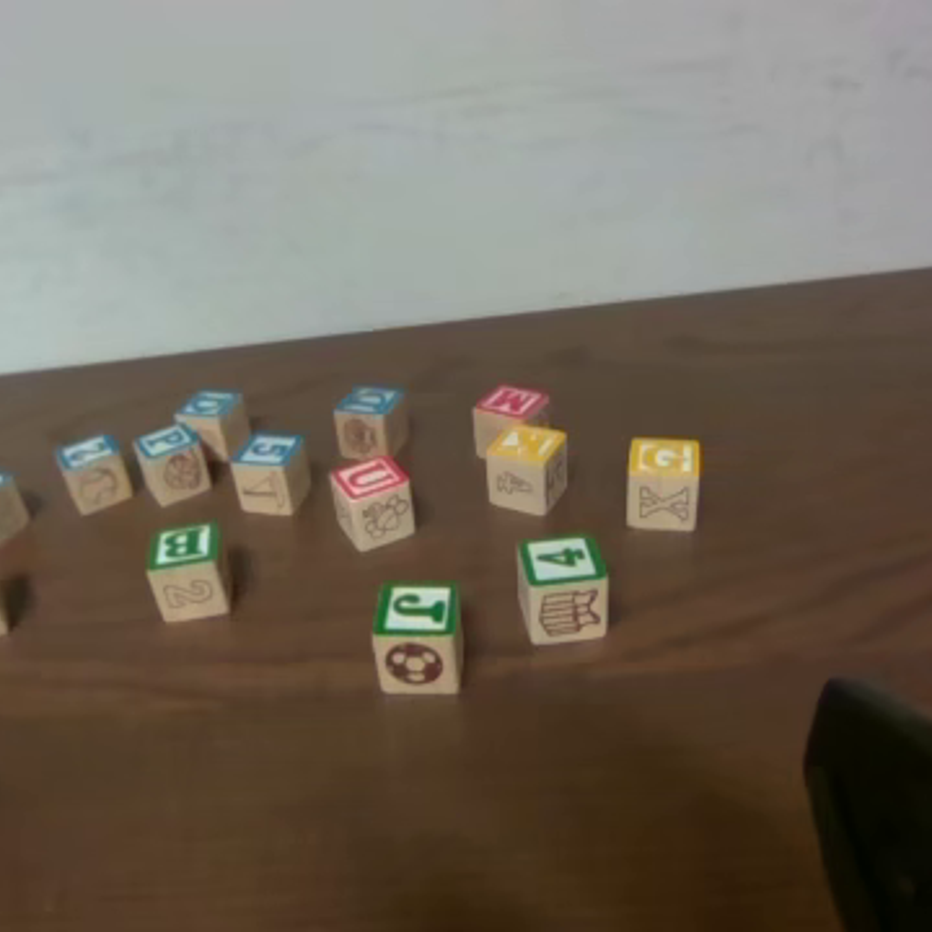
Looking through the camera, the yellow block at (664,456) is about 0.38 meters away.
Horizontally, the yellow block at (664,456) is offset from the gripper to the right.
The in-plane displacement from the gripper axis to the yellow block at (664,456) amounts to 0.13 meters to the right and 0.08 meters down.
